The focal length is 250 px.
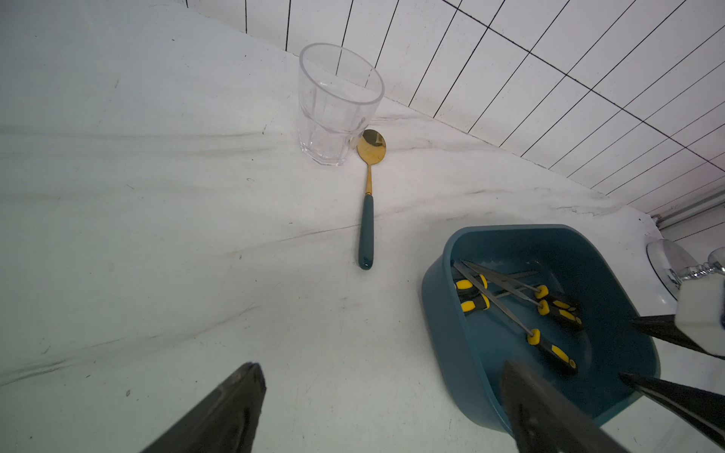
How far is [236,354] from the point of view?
18.1 cm

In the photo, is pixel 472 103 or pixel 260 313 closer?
pixel 260 313

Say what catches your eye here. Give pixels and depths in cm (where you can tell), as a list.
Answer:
- gold spoon [366, 204]: 28.3 cm
- box [442, 332]: 21.8 cm
- clear drinking glass [337, 106]

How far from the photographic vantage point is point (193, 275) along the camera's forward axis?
19.4 cm

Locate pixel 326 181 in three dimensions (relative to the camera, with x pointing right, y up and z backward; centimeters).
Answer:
(-5.4, 4.9, -28.6)

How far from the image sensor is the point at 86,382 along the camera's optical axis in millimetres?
149

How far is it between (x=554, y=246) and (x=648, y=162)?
1.348 ft

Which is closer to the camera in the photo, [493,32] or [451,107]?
[493,32]

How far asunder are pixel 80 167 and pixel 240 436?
0.25 metres

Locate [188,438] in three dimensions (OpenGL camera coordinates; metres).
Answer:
(-0.042, -0.044, -0.057)

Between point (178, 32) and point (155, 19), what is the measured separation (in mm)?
27

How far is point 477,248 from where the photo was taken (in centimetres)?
27.3

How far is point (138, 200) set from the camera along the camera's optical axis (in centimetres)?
20.4

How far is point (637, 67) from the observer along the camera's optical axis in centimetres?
38.5

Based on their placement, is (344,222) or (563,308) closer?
(344,222)

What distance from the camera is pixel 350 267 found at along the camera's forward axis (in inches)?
9.76

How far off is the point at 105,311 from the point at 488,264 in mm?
344

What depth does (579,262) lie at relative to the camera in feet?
1.04
